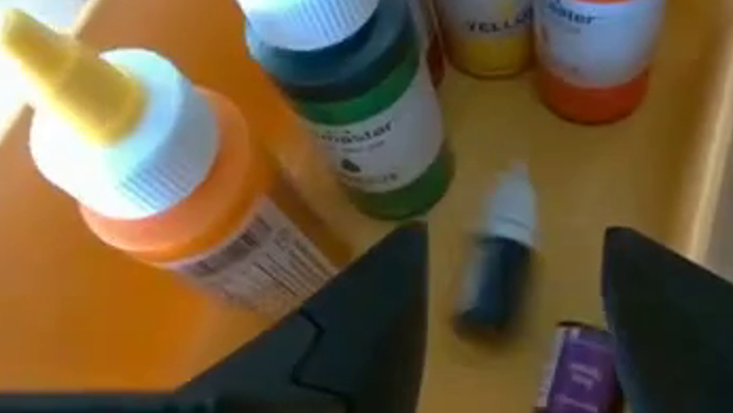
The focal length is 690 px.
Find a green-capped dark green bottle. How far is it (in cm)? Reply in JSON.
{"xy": [331, 43], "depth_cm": 13.3}
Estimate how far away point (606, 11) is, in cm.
16.5
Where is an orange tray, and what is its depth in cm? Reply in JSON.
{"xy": [18, 308], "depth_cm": 14.6}
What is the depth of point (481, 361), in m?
0.182
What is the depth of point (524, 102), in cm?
21.7
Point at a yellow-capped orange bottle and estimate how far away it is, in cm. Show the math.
Position in the image: (145, 145)
Edges: (90, 225), (219, 96)
Apparent size = √((219 − 90)² + (225 − 96)²) = 182 px
True size ≈ 3.2 cm
Depth = focal length × true size / apparent size = 690 × 3.2 / 182 = 12.1 cm
